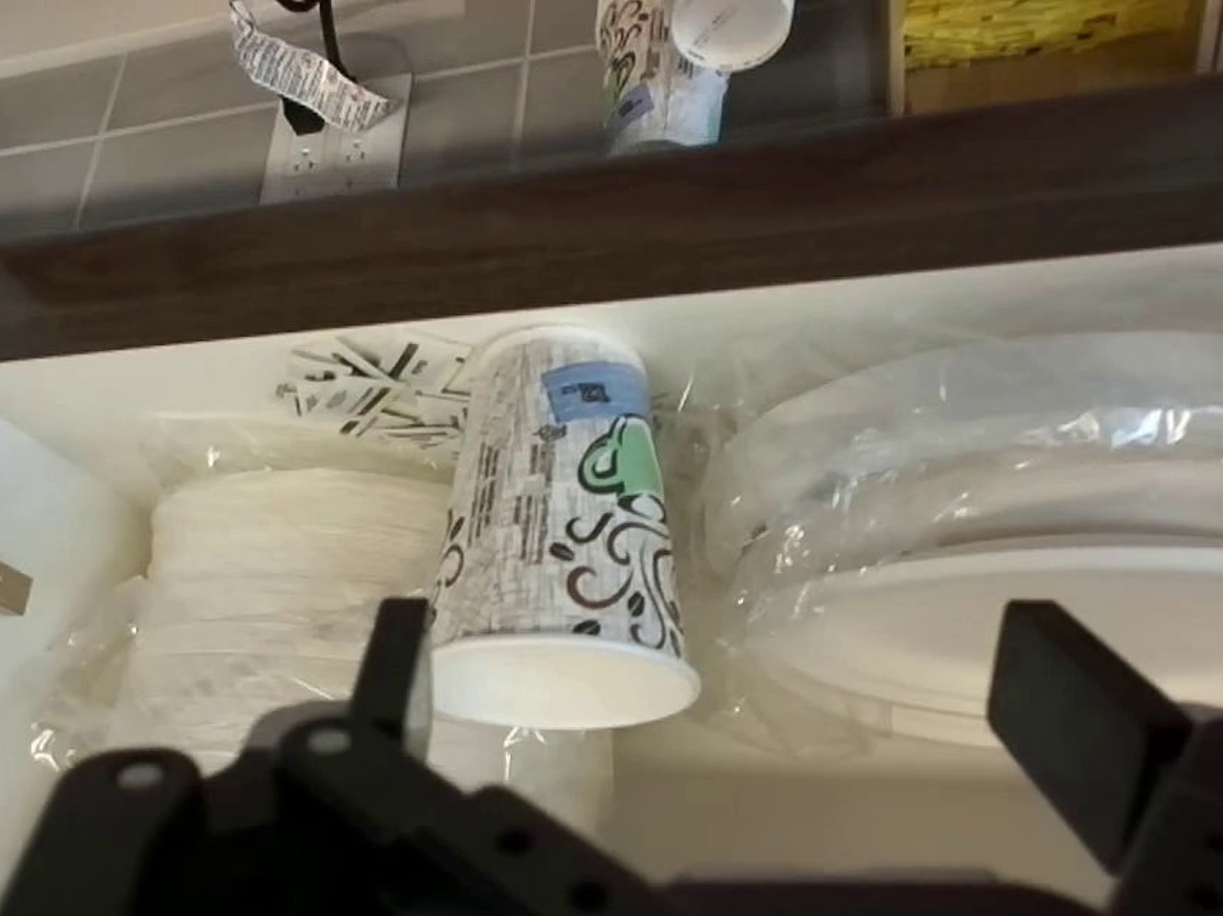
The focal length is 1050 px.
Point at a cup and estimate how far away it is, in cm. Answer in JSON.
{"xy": [561, 518], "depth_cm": 30.3}
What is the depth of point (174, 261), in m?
0.390
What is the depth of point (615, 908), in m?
0.082
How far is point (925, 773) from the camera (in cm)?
50.9
